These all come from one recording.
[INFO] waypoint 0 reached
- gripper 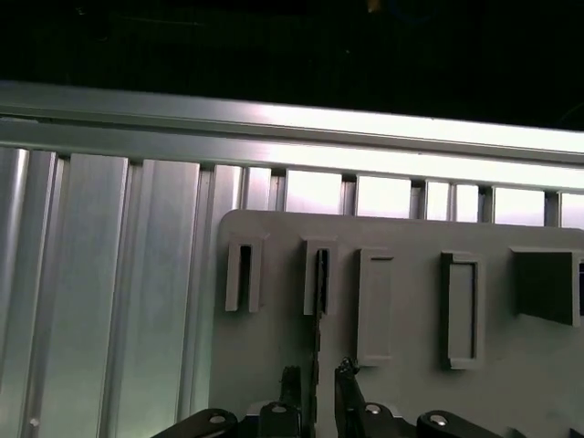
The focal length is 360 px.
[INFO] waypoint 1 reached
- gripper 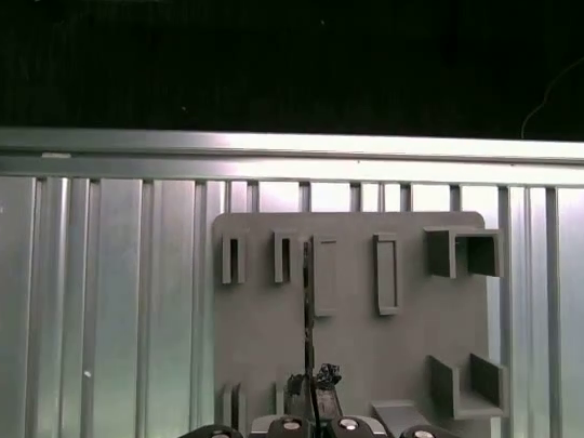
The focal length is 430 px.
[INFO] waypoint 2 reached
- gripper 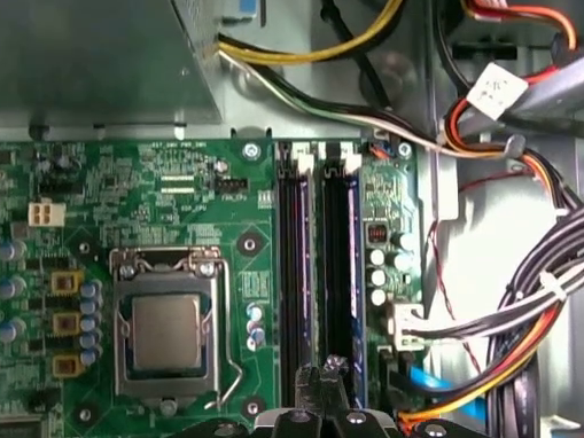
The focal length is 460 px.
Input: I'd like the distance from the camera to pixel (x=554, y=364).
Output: The distance from the camera to pixel (x=554, y=364) comes out to 23.8 centimetres.
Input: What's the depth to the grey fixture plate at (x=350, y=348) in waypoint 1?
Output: The distance from the camera to the grey fixture plate at (x=350, y=348) in waypoint 1 comes out to 32.0 centimetres.
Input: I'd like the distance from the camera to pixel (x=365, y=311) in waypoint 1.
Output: The distance from the camera to pixel (x=365, y=311) in waypoint 1 is 32.2 centimetres.
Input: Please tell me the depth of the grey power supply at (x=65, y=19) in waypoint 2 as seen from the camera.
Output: From the lens, the grey power supply at (x=65, y=19) in waypoint 2 is about 10.6 centimetres away.
